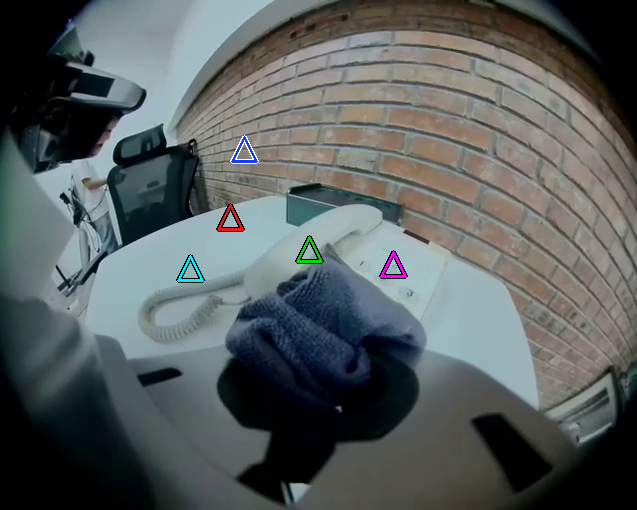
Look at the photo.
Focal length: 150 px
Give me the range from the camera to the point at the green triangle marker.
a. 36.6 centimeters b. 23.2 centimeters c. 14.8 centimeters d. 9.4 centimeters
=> c
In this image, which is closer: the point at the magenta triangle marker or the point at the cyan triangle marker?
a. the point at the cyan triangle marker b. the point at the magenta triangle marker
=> b
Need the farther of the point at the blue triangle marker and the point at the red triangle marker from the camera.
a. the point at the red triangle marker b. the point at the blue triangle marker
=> b
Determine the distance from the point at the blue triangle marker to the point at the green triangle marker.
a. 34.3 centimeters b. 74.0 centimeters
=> b
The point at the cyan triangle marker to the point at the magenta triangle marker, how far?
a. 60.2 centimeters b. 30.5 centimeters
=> b
